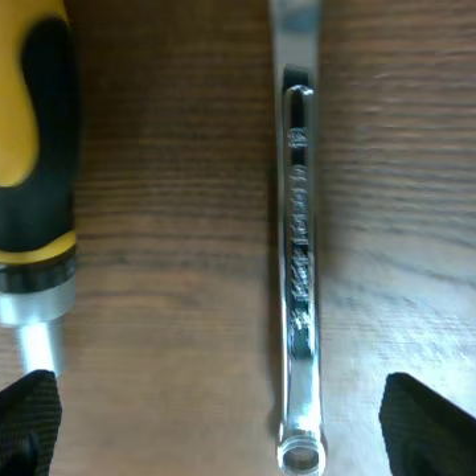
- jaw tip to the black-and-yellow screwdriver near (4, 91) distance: 76 millimetres
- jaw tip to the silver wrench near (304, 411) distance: 45 millimetres
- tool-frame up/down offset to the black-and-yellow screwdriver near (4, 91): 62 millimetres up
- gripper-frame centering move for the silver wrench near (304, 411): 25 millimetres right / 30 millimetres down
